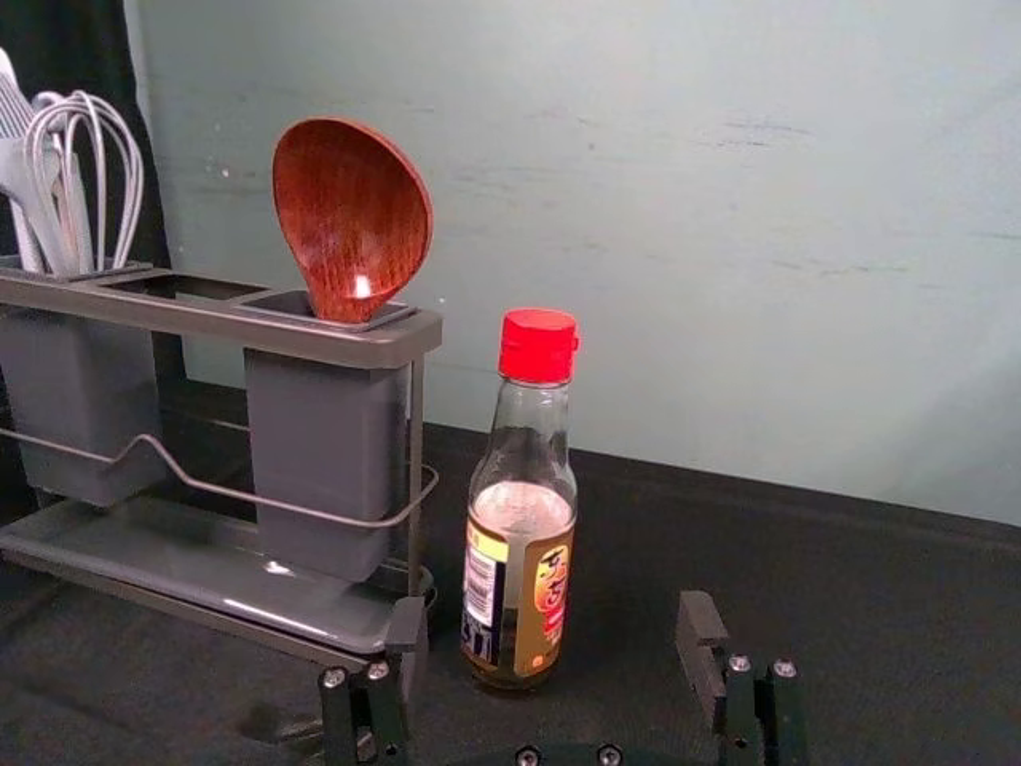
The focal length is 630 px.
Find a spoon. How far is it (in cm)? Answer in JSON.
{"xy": [348, 195], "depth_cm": 22.3}
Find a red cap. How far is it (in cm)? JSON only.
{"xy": [540, 335], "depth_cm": 22.2}
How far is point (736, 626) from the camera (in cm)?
34.4
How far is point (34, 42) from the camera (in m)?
0.753
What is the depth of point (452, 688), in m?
0.291
